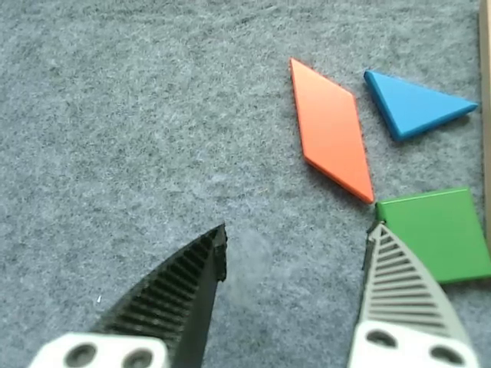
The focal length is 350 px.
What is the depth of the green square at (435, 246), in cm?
12.7
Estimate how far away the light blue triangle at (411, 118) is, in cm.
14.9
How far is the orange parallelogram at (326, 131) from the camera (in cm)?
14.8
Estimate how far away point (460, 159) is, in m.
0.146
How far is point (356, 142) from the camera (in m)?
0.145
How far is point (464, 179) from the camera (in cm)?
14.4
